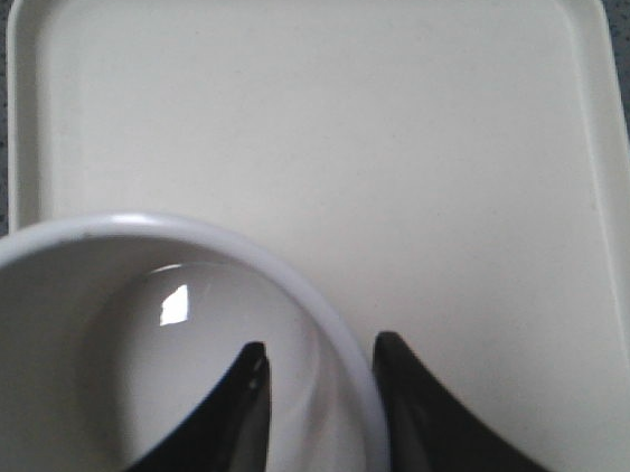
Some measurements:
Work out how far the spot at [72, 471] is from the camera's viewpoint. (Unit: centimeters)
The depth is 14.3 centimeters.
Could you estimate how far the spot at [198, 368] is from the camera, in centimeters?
17.5 centimeters from the camera.
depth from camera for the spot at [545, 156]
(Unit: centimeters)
It's roughly 21.5 centimeters from the lens.
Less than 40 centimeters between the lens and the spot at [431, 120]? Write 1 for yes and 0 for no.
1
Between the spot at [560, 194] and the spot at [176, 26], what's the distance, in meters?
Just about 0.158 meters.
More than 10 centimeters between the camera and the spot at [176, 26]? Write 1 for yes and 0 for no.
1
